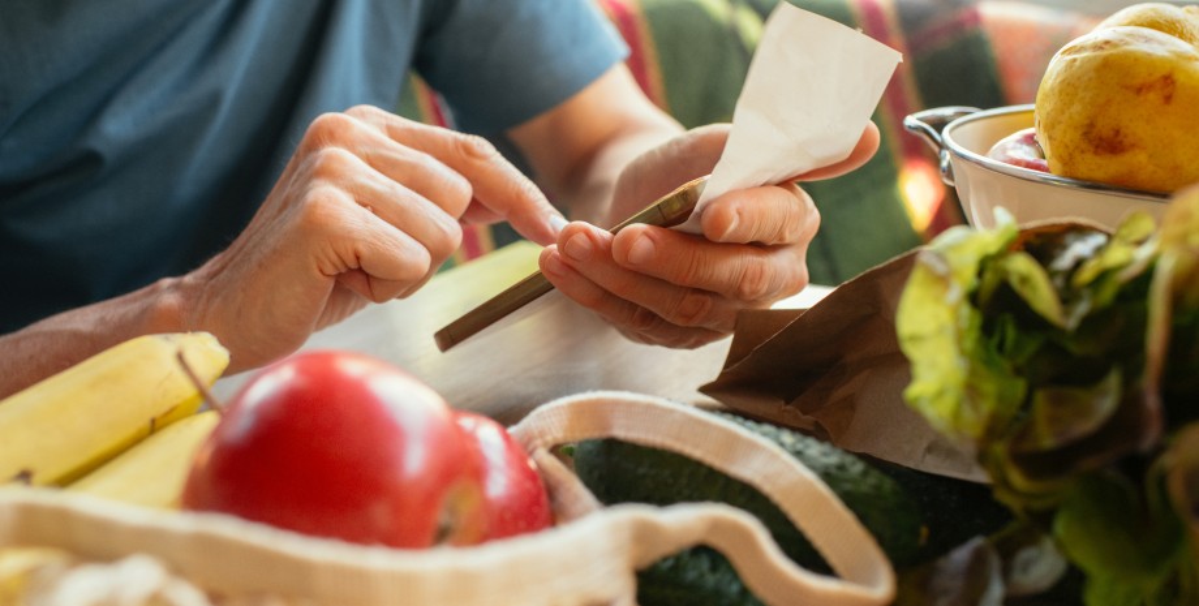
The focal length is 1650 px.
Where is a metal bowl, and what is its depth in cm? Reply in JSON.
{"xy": [1013, 180], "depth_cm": 62.1}
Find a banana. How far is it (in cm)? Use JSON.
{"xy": [151, 465], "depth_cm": 54.3}
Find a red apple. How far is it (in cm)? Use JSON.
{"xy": [342, 455], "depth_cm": 46.2}
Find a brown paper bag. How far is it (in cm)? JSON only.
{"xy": [838, 375], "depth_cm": 61.5}
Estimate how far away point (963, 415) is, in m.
0.47
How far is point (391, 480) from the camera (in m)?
0.46
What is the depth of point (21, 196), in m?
0.95
